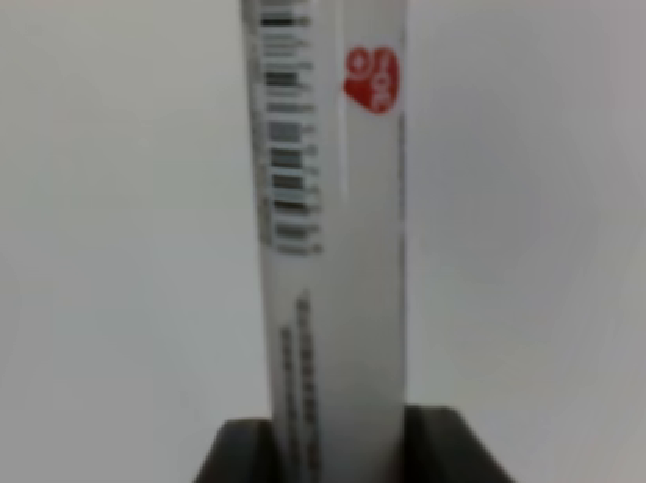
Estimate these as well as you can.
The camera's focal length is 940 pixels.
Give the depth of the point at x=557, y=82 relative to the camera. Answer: It's about 47.6cm away.
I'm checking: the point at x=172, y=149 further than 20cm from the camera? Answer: yes
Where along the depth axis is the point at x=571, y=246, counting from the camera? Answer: 44.2cm or so.
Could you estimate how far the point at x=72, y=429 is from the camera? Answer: About 40.9cm from the camera.
